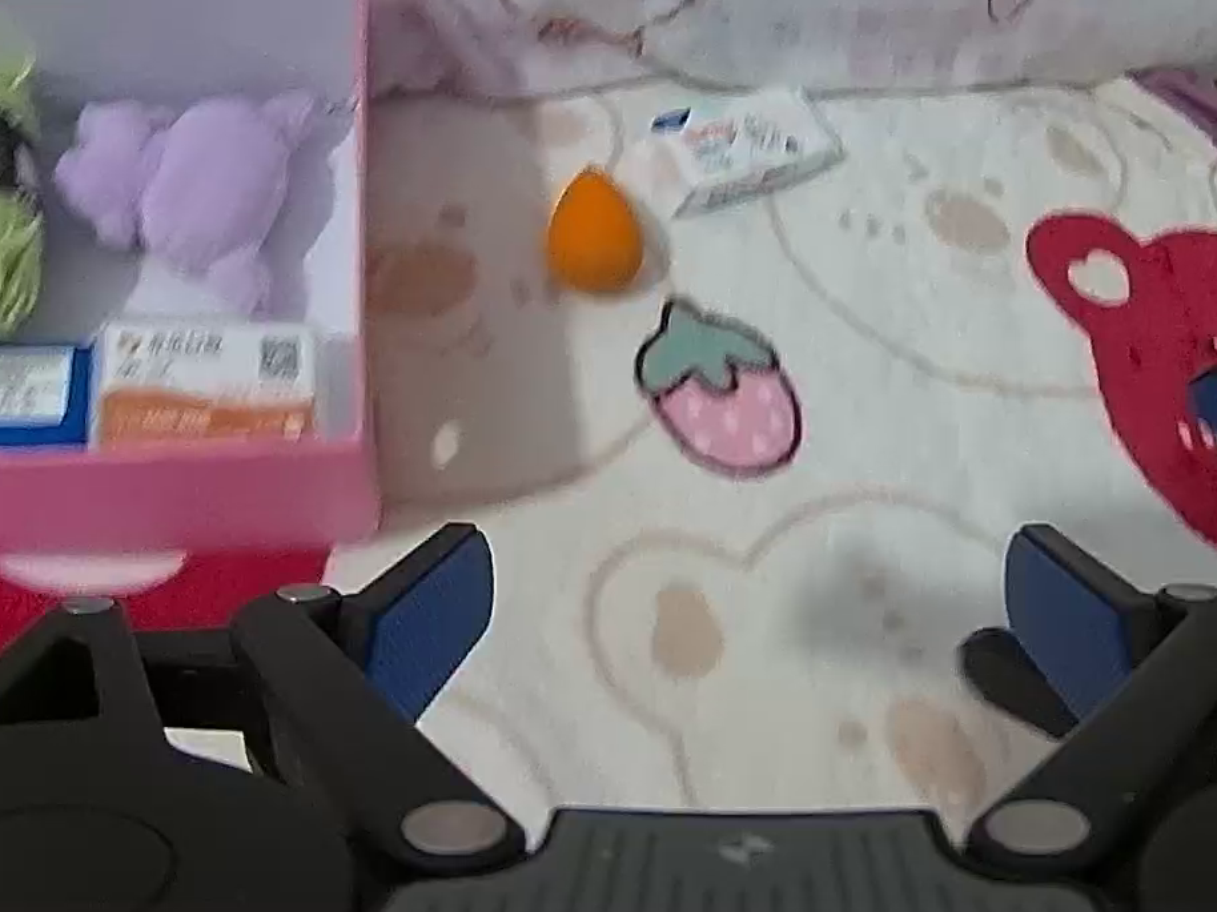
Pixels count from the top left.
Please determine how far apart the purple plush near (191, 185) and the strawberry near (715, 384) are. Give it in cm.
23 cm
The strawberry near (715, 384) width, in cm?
8 cm
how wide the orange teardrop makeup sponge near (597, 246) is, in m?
0.04 m
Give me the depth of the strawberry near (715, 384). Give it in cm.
42 cm
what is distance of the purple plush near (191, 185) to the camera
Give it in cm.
35 cm
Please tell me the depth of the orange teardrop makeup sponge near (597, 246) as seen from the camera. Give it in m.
0.40 m
